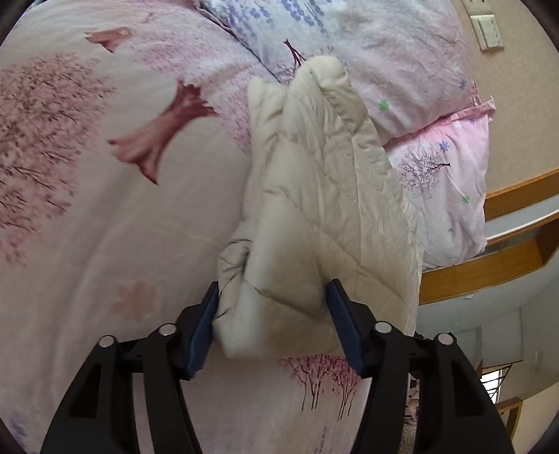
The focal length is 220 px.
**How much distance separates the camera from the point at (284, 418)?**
Roughly 5.1 inches.

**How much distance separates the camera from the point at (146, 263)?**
Roughly 3.8 inches.

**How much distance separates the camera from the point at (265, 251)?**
Roughly 4.0 inches.

